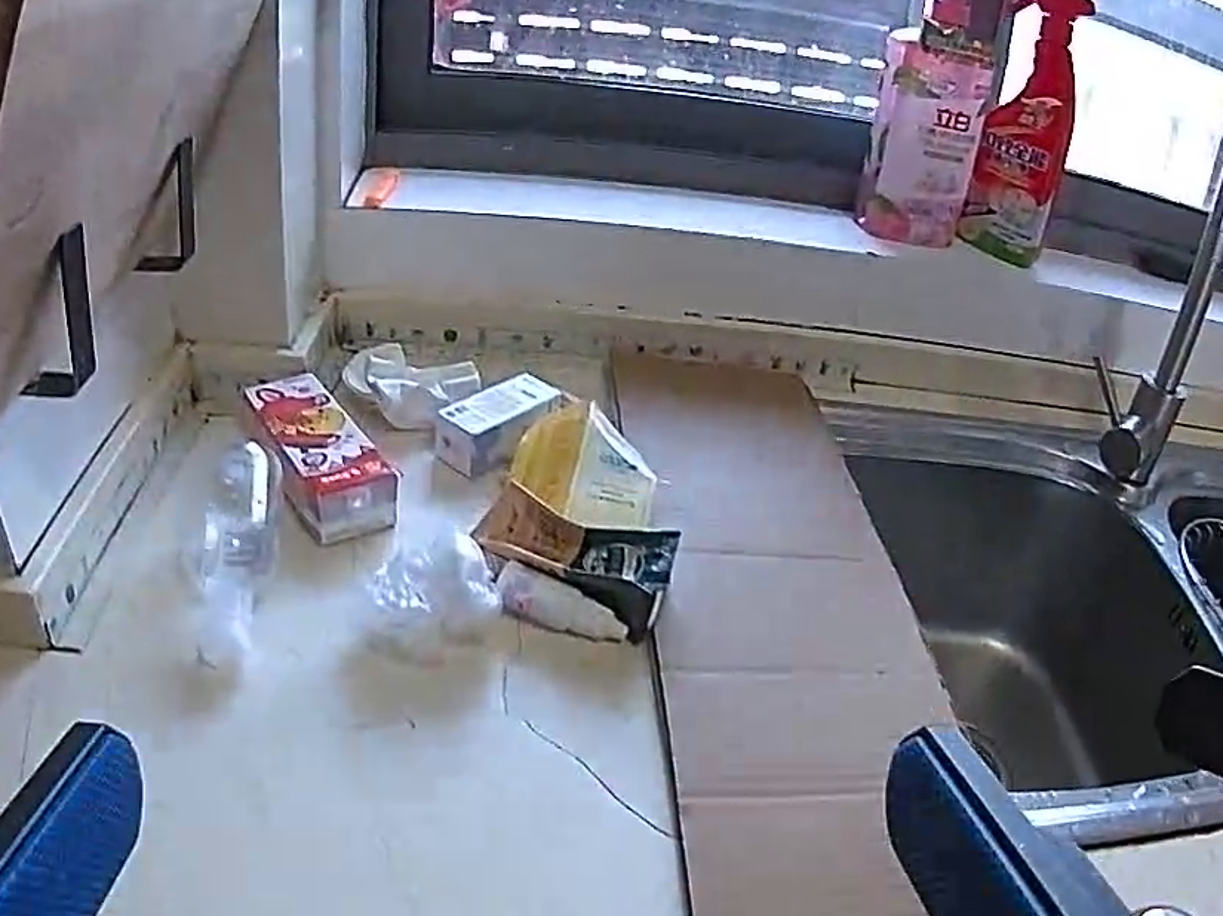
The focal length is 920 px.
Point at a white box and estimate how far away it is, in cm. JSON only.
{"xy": [478, 433], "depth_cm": 58.3}
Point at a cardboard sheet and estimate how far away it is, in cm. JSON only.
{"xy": [790, 654], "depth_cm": 46.9}
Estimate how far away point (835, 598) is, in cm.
50.8
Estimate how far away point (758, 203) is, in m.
0.765
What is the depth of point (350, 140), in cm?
69.3
